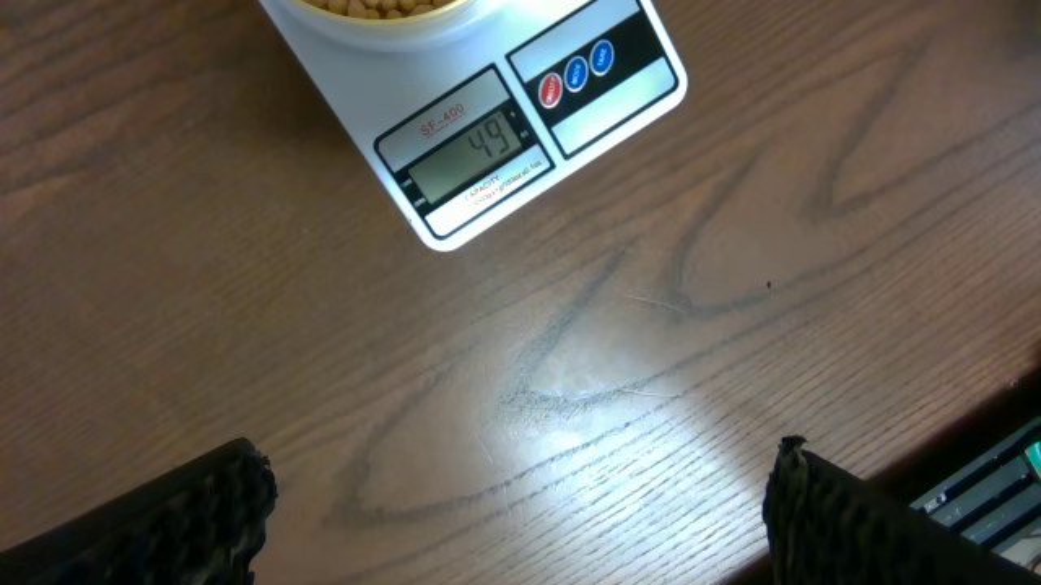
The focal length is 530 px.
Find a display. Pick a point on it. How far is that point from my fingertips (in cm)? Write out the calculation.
Where the fingertips would meet: pixel (519, 480), depth ~ 9.5 cm
Display: pixel (482, 147), depth ~ 24.9 cm
Ahead = object depth - fingertip depth = 24.9 - 9.5 = 15.4 cm
Right of the fingertips ~ -1.9 cm
Down from the fingertips ~ -10.3 cm
Distance = sqrt(ahead**2 + right**2 + down**2) = sqrt(15.4**2 + (-1.9)**2 + (-10.3)**2) = 18.6 cm
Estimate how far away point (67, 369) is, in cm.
26.2
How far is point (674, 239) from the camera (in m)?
0.278
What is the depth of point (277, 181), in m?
0.260
